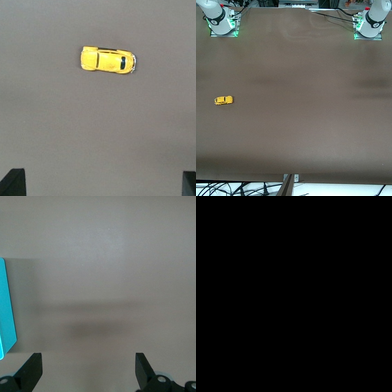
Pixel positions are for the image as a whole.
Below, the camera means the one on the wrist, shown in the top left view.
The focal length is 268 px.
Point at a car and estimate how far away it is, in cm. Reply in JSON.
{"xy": [109, 60], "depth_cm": 51.7}
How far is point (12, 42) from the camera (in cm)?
56.0
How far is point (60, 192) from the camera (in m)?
0.616
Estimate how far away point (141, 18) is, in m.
0.537
